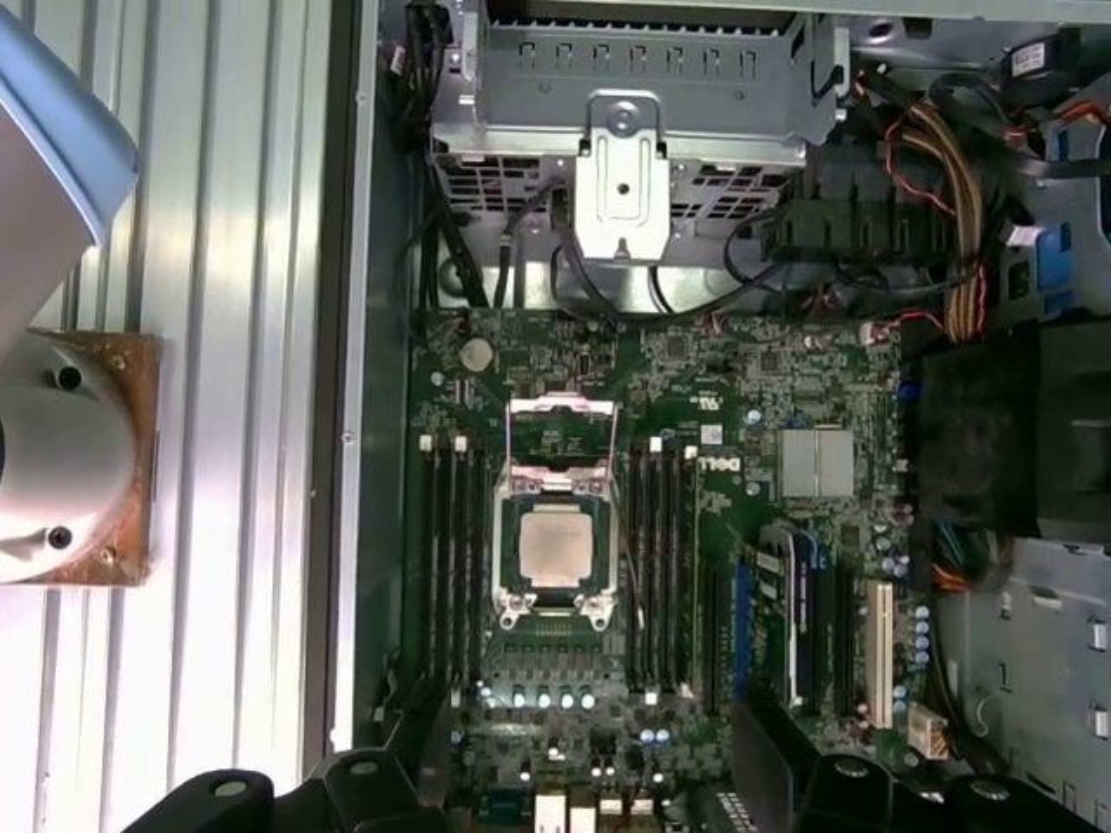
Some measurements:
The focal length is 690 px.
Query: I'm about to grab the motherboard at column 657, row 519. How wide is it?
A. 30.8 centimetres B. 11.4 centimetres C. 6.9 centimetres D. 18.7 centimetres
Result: A
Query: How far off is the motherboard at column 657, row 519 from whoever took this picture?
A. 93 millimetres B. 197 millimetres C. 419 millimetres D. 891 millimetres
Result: C
